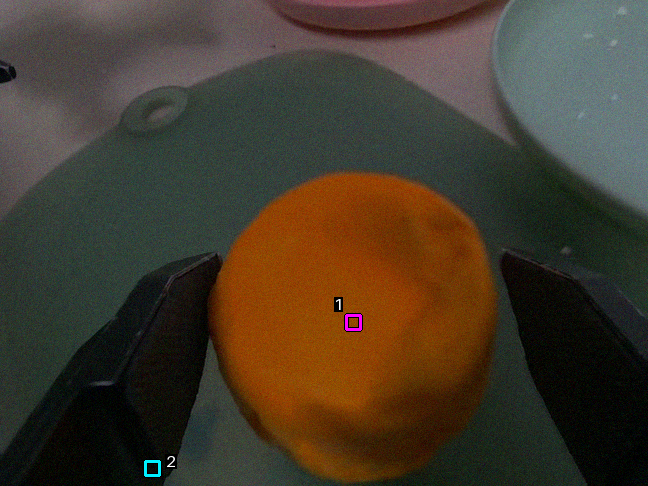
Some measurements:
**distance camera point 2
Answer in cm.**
6.4 centimeters.

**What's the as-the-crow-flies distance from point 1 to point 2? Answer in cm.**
4.0 centimeters.

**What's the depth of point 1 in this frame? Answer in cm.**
6.9 centimeters.

